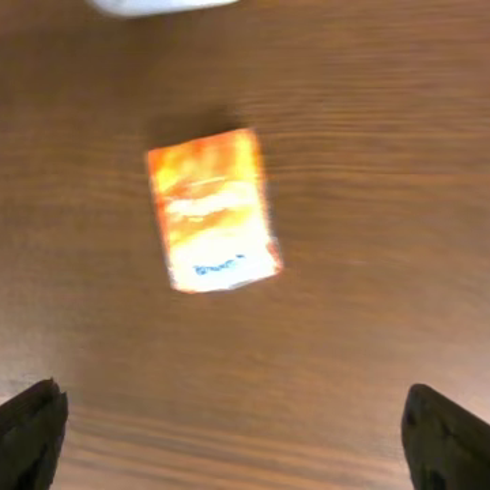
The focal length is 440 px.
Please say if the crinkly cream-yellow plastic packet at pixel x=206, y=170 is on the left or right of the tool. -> Left, that's it.
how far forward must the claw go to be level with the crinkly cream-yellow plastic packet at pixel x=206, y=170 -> Something like 14.2 centimetres.
